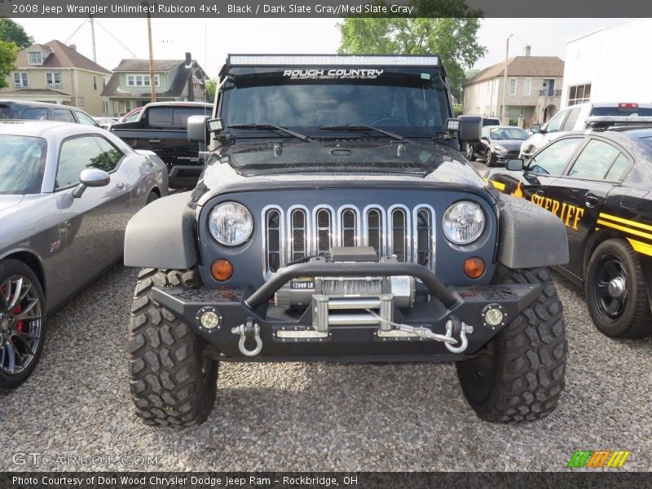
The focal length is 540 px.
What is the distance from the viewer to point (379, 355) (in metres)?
2.61

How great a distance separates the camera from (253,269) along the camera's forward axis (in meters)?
2.59

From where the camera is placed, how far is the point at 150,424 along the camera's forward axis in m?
2.83

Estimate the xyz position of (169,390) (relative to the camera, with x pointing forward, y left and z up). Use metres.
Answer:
(2.68, 0.78, -0.73)

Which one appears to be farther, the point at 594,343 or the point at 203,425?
the point at 594,343

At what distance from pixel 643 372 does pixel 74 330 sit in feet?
13.8

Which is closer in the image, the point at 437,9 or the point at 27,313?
the point at 27,313

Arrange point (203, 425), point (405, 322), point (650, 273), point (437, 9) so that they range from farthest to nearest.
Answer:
point (437, 9) → point (650, 273) → point (203, 425) → point (405, 322)

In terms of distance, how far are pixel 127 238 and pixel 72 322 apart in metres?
2.24

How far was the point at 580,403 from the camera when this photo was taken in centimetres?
327

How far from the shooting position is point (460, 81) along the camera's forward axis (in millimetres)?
57094

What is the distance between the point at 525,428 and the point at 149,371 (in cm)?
206

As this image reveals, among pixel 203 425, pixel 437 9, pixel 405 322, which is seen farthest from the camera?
pixel 437 9

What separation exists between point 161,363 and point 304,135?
6.06 feet

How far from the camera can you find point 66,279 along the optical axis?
4.02 meters

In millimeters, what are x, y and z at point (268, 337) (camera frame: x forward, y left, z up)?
(2383, 255, -410)

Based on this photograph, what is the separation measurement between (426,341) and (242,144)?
6.50 ft

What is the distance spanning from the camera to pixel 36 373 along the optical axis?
356cm

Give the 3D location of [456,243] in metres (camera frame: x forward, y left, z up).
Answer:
(2.64, -0.64, 0.01)

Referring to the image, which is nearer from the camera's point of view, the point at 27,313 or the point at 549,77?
the point at 27,313

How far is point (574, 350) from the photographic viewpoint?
3998 mm

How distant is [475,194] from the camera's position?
262 cm

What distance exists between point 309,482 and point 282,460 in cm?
21
